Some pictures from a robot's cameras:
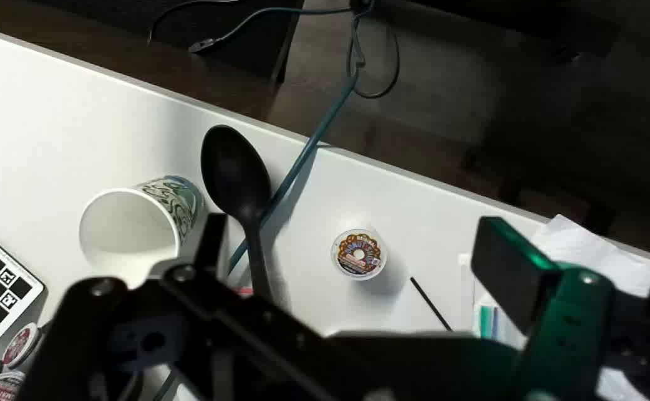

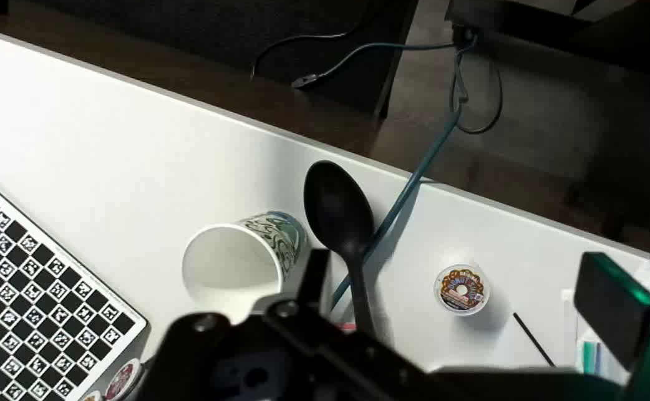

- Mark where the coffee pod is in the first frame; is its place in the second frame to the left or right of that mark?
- right
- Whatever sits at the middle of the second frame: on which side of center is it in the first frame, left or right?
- left
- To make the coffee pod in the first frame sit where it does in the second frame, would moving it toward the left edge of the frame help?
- no
